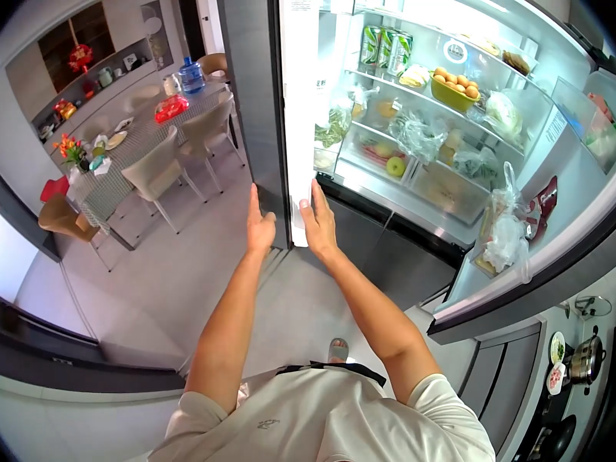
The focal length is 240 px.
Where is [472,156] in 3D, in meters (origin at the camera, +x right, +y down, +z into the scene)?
(0.561, -0.253, 0.629)

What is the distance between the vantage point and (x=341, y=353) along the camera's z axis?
1.299 meters

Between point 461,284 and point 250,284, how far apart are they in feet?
2.198

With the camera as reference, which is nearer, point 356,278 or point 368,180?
point 356,278

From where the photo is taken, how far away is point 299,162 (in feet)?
1.585

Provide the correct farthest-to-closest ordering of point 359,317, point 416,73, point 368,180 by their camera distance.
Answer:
point 368,180, point 416,73, point 359,317

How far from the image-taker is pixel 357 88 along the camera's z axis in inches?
29.71

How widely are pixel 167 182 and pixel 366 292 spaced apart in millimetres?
1574

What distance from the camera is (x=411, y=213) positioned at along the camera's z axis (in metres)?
0.891

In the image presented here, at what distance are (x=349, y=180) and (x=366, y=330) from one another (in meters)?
0.677

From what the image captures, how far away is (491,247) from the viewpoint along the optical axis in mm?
350

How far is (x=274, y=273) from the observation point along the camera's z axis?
5.202ft

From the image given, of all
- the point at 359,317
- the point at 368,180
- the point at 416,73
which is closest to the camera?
the point at 359,317

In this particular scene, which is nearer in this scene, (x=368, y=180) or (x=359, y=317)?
(x=359, y=317)

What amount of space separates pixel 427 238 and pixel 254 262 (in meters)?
0.735

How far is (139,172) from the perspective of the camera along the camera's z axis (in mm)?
1221

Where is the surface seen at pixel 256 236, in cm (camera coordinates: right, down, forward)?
(-10.9, 1.1, 49.1)

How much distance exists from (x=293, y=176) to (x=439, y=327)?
0.614 m

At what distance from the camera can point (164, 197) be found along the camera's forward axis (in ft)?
6.425

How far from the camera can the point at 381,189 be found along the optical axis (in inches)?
36.29

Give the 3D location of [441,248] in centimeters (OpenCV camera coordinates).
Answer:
(55.7, 7.2, 87.1)

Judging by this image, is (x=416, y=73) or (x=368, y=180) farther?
(x=368, y=180)

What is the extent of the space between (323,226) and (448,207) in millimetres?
634
